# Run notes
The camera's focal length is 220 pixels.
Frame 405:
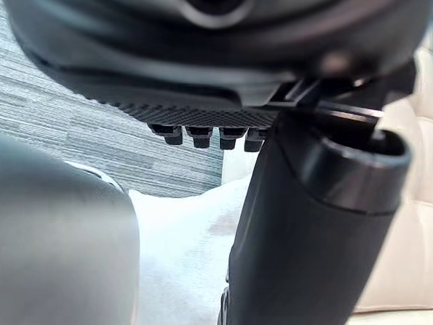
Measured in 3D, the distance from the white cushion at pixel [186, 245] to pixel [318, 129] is 27.2 cm.
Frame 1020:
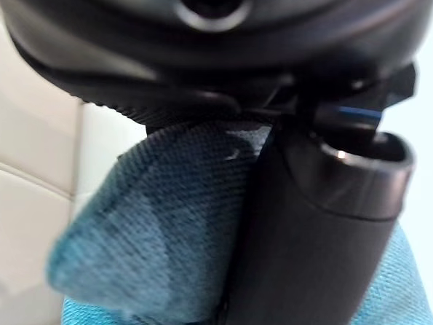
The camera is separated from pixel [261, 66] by 4.6 cm.
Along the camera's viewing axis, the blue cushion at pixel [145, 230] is 5.2 cm out.
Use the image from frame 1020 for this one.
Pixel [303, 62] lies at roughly 4.5 cm from the camera.
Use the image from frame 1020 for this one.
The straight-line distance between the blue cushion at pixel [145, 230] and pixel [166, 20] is 4.4 cm.
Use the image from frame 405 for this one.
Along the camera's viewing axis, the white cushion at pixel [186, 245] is 28.5 cm out.
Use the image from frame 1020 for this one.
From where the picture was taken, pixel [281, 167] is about 5.2 cm away.
